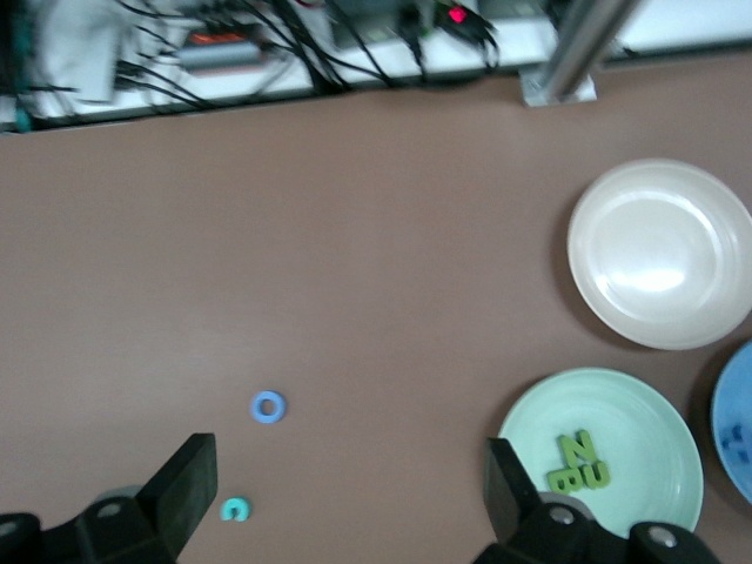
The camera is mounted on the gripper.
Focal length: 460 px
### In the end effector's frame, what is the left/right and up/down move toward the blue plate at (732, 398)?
351 mm right / 70 mm down

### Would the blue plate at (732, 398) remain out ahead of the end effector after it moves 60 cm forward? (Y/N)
N

